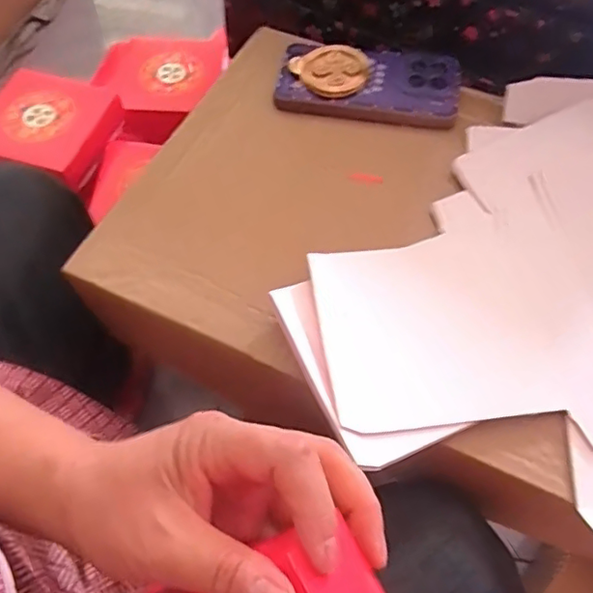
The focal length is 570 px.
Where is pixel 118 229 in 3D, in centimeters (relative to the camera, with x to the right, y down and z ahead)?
(-13.1, -5.0, 42.4)

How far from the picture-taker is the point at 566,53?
467mm

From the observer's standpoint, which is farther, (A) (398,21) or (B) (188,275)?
(A) (398,21)

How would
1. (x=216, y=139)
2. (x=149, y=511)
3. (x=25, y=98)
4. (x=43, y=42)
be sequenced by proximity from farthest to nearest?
(x=43, y=42) → (x=25, y=98) → (x=216, y=139) → (x=149, y=511)

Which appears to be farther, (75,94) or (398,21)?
(75,94)

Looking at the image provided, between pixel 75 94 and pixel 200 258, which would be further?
pixel 75 94

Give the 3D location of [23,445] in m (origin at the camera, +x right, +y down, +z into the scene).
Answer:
(-0.113, 0.062, 0.238)

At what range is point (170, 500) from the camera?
0.21 m

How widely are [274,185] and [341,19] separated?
0.667ft

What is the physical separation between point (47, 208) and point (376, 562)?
342 millimetres

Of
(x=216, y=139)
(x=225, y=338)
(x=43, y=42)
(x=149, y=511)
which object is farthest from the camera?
(x=43, y=42)

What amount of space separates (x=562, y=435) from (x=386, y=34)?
0.38 m

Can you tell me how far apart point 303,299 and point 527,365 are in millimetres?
148

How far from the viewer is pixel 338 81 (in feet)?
1.59

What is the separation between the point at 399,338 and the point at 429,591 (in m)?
0.14

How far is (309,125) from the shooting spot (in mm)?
484

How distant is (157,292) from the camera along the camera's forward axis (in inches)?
15.68

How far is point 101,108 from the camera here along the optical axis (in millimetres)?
661

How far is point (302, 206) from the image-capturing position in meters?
0.45

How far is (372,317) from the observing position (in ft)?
1.21

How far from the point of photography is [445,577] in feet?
1.04

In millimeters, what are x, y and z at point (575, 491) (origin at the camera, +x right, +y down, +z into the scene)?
(159, 111, 327)

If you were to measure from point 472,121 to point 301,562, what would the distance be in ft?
1.30
